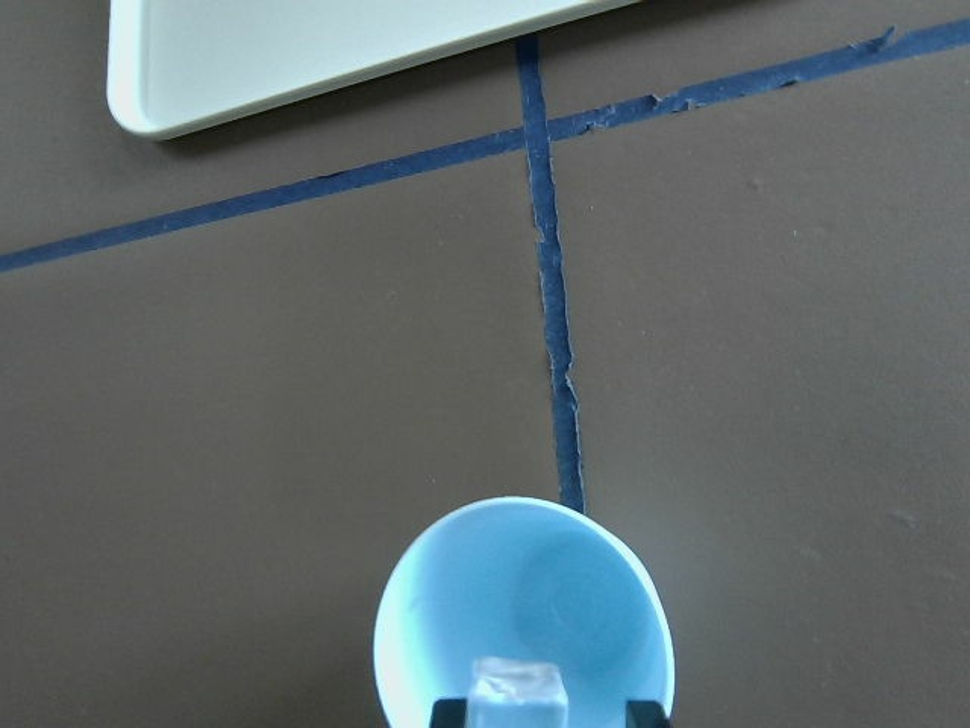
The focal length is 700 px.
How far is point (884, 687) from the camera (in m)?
0.219
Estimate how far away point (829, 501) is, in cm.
23.3
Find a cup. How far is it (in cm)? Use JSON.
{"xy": [525, 607], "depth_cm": 24.1}
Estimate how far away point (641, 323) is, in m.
0.263
